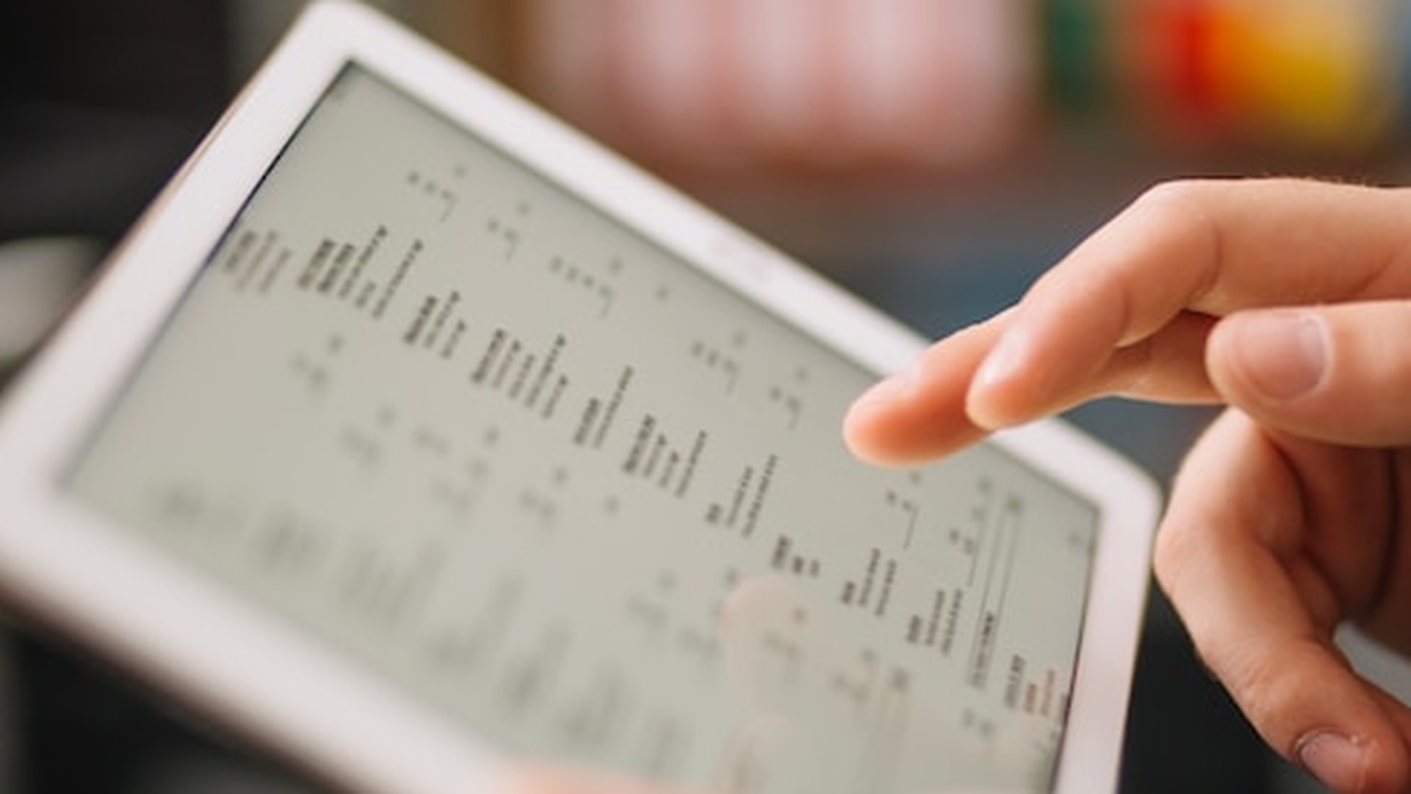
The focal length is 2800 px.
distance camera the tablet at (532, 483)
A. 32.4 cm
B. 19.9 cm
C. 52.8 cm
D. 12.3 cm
C
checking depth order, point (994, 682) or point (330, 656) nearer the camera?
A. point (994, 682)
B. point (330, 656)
B
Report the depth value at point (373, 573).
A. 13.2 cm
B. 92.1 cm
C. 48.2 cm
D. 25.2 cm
C
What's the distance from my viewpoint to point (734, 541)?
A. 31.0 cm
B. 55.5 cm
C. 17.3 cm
B
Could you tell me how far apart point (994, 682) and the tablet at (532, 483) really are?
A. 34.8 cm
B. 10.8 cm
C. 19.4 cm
B
